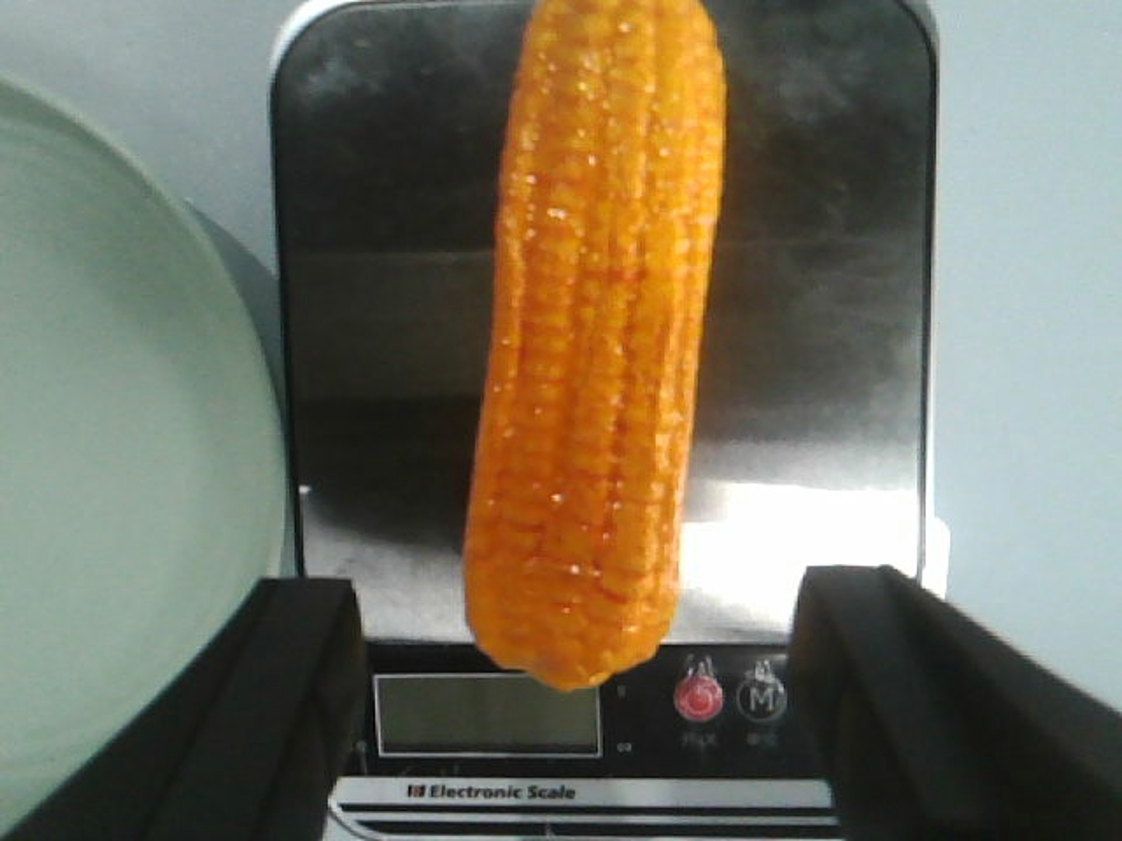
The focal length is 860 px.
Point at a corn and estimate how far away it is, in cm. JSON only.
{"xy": [614, 156], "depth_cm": 14.4}
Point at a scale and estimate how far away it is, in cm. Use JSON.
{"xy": [688, 745], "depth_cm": 20.8}
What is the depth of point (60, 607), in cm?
23.3
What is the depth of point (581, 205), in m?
0.14
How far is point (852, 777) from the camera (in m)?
0.09
